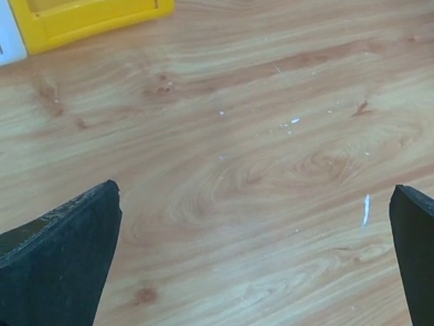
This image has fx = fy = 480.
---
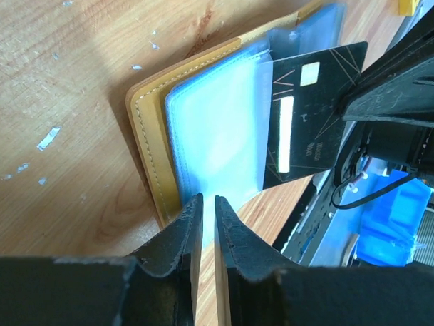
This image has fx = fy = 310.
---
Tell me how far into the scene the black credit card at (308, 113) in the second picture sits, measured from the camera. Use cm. 15.9
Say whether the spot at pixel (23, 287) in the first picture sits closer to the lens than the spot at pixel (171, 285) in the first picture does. Yes
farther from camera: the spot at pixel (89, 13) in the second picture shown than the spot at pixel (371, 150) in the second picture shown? No
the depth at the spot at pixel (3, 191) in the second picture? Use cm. 8.3
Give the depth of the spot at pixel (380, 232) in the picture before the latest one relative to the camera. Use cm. 43.6
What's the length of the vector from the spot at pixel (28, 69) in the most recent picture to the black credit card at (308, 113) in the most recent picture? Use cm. 12.5
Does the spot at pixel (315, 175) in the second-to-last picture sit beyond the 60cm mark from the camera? No
